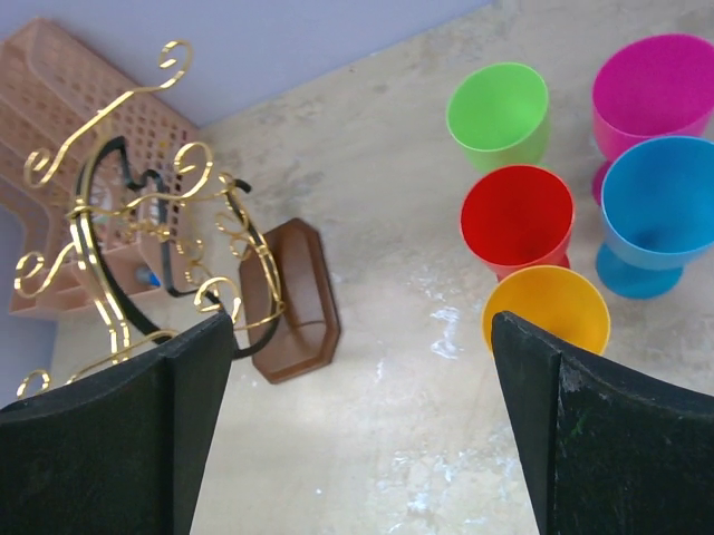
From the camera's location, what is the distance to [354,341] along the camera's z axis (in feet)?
1.797

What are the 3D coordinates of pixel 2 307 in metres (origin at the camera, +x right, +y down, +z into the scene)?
(-0.665, 0.062, 0.794)

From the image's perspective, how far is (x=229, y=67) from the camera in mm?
683

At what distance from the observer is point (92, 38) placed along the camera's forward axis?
62.0 cm

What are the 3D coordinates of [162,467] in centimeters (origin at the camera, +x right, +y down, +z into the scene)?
(-4.5, 4.4, 9.7)

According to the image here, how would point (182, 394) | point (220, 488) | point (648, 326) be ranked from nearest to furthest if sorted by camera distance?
point (182, 394) → point (648, 326) → point (220, 488)

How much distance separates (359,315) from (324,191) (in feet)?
0.645

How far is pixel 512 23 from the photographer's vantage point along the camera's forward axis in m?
0.568

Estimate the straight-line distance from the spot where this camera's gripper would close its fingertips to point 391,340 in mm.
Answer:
384

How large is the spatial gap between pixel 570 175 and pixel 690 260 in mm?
215

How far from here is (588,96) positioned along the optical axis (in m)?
0.499

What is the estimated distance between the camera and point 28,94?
62.4cm

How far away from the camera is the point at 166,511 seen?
0.327ft

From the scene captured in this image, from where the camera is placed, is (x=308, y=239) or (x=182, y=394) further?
(x=308, y=239)

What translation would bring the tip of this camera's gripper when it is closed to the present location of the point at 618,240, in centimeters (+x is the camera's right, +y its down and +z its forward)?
(17.6, -3.9, 14.9)

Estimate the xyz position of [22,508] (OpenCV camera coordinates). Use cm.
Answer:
(-4.9, 3.4, 6.2)

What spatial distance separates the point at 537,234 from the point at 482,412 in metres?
0.196

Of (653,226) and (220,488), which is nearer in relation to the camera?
(653,226)

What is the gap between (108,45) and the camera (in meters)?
0.631

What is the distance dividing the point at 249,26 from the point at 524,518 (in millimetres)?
697

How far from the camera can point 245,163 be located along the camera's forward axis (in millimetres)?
721

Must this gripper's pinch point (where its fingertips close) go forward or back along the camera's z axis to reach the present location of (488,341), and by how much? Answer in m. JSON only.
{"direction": "forward", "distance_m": 0.171}

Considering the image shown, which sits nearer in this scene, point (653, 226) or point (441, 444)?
point (653, 226)

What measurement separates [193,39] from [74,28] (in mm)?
158

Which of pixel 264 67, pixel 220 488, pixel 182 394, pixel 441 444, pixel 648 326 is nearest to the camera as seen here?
pixel 182 394

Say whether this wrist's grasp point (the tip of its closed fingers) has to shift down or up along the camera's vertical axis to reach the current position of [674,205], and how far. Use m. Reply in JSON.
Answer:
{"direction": "up", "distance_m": 0.064}

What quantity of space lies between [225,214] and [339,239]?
0.219 m
